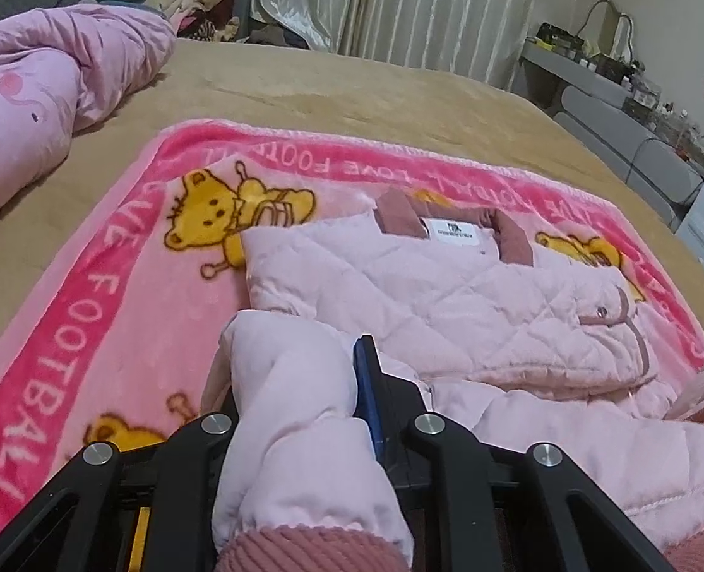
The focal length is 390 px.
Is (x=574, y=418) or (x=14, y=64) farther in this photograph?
(x=14, y=64)

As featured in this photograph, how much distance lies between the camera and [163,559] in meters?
0.045

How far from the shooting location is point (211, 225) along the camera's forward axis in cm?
48.0

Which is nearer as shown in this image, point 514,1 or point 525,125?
point 525,125

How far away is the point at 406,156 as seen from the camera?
2.303 ft

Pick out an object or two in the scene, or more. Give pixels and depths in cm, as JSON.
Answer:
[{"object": "pink bear-print blanket", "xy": [69, 310], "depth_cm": 34.0}, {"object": "pale pink quilted jacket", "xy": [447, 297], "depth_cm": 35.2}, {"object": "tan-covered bed", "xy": [309, 89], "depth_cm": 97.9}]

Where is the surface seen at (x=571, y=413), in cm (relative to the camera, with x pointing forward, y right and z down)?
(32.6, 21.8, 12.9)

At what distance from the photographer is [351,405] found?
90mm

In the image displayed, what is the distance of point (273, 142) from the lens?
625 millimetres

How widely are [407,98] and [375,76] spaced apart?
24.3 cm

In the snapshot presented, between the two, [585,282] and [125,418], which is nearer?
[125,418]

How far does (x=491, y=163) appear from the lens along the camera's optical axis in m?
0.809

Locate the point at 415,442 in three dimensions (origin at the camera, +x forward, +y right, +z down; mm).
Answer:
(80, 14, 35)

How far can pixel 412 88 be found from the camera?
118.1 cm

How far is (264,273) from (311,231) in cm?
7.3

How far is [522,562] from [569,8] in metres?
3.397

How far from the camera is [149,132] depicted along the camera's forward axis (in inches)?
26.01

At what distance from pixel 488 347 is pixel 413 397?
0.788 feet
